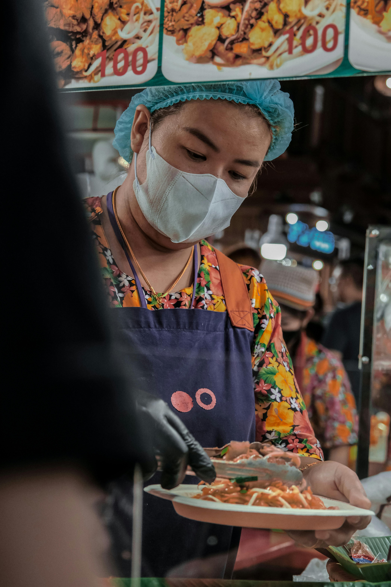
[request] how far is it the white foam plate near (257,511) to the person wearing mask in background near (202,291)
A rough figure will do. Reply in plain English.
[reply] The straight-line distance between the white foam plate near (257,511) and the person wearing mask in background near (202,291) is 360 mm.
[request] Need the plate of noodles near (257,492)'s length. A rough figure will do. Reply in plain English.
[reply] The longest visible dimension of the plate of noodles near (257,492) is 272 mm.
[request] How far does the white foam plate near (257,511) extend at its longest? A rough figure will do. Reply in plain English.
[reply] The span of the white foam plate near (257,511) along its longest direction is 272 mm.
